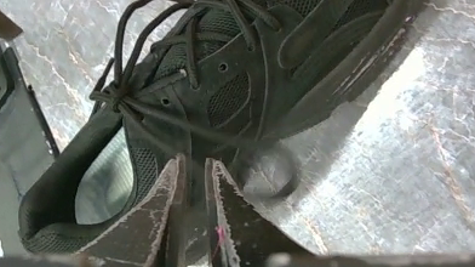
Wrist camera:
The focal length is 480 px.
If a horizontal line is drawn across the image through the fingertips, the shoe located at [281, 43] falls above it.
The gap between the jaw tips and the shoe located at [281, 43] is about 3.8 inches.
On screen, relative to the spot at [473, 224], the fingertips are higher.
